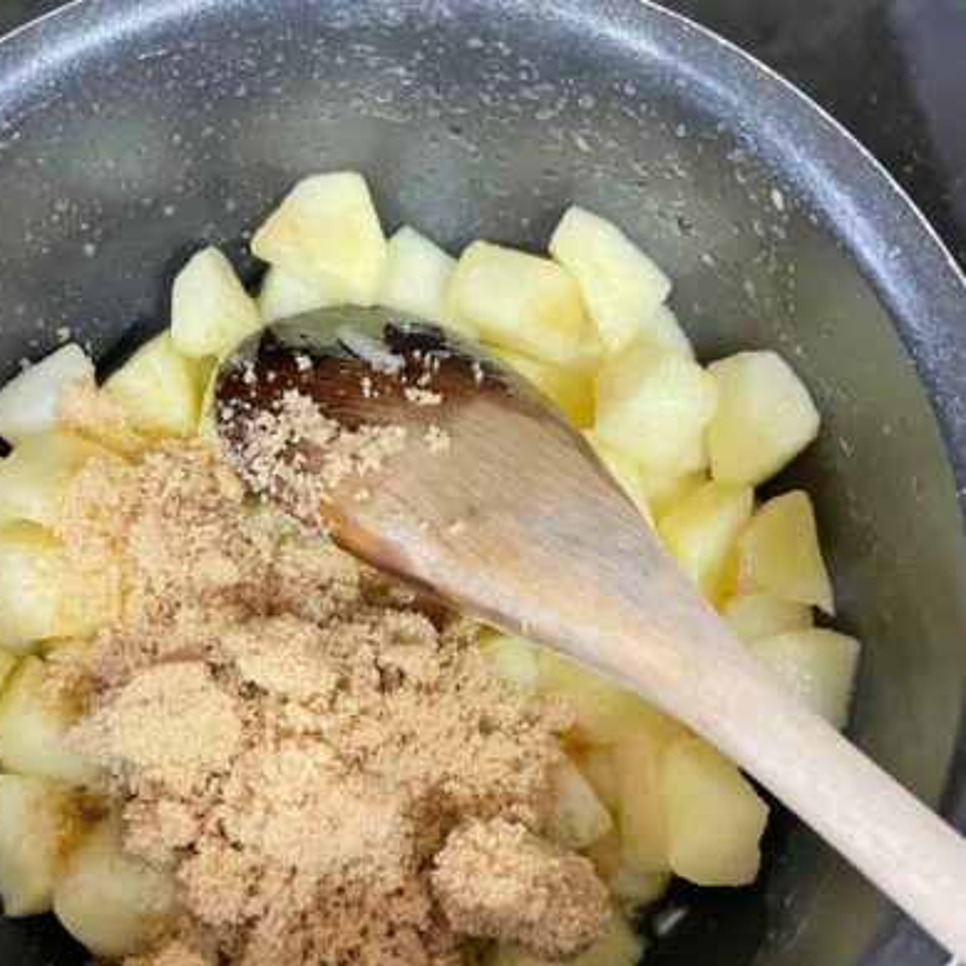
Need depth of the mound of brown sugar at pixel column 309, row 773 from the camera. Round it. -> Approx. 37 centimetres
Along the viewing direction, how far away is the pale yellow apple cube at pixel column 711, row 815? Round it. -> Approx. 38 centimetres
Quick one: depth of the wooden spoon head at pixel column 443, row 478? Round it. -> Approx. 38 centimetres
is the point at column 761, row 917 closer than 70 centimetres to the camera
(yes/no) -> Yes
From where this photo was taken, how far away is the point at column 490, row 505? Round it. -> Approx. 37 centimetres
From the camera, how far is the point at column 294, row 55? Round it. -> Approx. 40 centimetres
